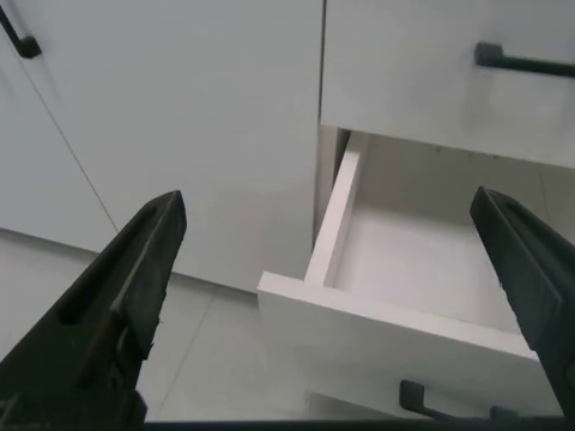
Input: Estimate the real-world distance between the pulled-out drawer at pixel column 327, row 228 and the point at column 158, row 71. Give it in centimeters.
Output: 25.5 centimeters
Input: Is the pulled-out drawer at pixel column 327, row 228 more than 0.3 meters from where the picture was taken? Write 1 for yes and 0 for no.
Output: 1
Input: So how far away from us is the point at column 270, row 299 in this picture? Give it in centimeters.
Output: 31.3 centimeters
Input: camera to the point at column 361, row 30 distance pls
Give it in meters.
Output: 0.343 meters
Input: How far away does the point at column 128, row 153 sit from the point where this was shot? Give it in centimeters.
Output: 56.2 centimeters
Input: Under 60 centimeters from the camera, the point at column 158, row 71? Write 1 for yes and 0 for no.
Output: 1
